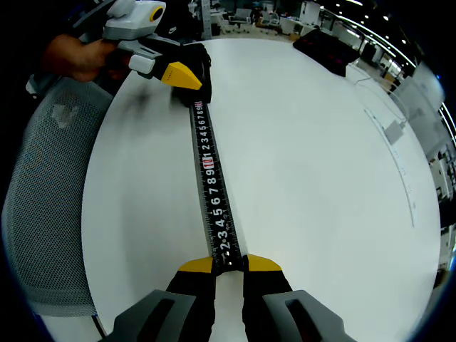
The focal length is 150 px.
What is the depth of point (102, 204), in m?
0.139
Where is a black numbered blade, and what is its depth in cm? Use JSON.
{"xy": [217, 216], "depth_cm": 11.8}
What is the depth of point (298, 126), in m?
0.176
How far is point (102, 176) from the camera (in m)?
0.153
